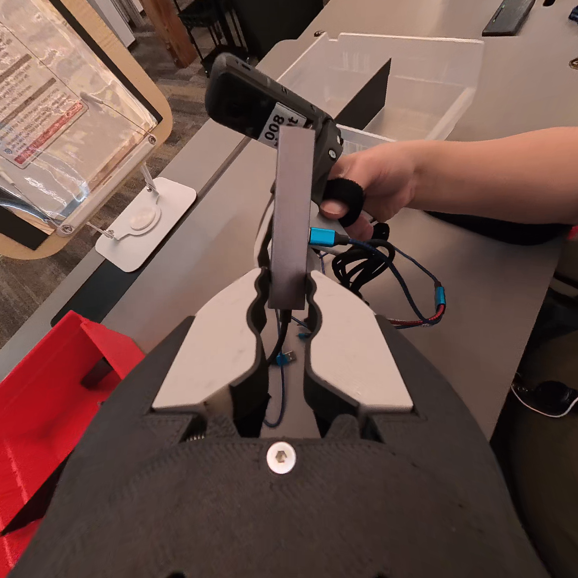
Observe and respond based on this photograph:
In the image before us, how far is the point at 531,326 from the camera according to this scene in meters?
0.283

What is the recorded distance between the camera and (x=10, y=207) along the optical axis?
32.5cm

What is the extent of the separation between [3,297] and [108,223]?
936 millimetres

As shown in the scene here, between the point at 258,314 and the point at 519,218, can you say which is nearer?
the point at 258,314

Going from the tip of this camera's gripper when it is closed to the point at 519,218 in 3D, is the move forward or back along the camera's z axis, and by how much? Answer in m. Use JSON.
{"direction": "forward", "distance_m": 0.131}

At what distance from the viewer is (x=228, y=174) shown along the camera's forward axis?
529mm

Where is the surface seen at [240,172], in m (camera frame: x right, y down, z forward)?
(-0.103, -0.250, 0.522)

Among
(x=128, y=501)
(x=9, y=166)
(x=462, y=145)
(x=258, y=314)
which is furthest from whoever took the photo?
(x=9, y=166)

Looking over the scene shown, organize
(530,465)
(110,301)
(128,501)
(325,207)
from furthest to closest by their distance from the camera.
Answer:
1. (110,301)
2. (530,465)
3. (325,207)
4. (128,501)

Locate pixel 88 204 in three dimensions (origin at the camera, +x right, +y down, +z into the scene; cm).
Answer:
(-30.0, -12.6, 36.2)

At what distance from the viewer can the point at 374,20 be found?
0.669m

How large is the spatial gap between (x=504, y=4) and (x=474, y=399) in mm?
834

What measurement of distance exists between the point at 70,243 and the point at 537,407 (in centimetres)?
252.7

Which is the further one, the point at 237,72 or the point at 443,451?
the point at 237,72

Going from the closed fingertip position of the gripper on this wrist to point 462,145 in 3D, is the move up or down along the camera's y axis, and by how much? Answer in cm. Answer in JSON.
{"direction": "up", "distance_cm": 13.1}

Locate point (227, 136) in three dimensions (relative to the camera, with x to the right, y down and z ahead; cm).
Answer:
(-15.0, -37.1, 58.8)

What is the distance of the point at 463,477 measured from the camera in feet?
0.165

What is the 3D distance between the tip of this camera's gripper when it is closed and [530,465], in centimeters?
35.7

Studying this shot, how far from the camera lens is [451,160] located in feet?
0.757

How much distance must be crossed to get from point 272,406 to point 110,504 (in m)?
0.301

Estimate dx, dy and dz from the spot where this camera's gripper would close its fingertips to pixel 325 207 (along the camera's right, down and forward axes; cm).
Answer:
(2.6, -4.8, 2.5)

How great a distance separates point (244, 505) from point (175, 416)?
0.028m

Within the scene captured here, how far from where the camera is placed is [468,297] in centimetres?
31.2

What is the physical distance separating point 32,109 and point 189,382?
473mm

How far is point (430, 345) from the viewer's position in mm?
303

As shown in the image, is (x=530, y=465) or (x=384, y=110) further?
(x=384, y=110)

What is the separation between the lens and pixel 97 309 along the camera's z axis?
46.9cm
